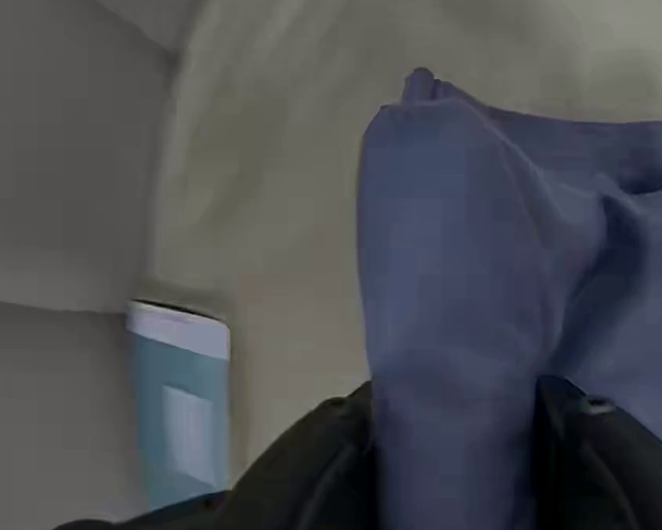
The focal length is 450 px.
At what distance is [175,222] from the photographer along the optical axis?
24.1 cm

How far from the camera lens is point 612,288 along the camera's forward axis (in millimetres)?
118

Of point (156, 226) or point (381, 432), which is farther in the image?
point (156, 226)

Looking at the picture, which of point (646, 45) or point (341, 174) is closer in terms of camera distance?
point (646, 45)

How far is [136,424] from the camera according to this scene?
0.776ft

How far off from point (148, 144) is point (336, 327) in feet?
0.535

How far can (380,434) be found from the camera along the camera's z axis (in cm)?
9.9

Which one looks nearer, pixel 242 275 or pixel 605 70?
pixel 605 70

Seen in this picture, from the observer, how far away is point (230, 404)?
0.205 meters

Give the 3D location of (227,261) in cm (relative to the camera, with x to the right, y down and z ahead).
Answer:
(-5.0, -0.1, 21.4)

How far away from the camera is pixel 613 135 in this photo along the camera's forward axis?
126mm

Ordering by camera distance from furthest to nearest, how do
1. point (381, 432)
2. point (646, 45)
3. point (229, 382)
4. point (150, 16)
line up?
point (150, 16) → point (229, 382) → point (646, 45) → point (381, 432)

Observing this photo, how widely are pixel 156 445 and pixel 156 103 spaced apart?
19.0 cm

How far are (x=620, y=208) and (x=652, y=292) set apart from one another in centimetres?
2.9

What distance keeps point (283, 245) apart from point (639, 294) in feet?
0.464

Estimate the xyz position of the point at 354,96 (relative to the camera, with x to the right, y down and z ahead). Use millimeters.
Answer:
(8, -74, 188)

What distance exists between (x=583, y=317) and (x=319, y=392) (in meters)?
0.107

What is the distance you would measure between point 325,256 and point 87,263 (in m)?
0.135

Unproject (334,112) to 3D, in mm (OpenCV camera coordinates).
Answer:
(0, -67, 193)

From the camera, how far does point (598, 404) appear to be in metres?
0.083

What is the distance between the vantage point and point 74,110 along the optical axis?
0.684 ft

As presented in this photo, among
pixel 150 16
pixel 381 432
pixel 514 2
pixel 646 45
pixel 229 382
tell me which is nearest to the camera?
pixel 381 432

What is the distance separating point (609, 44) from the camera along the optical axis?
0.431 ft
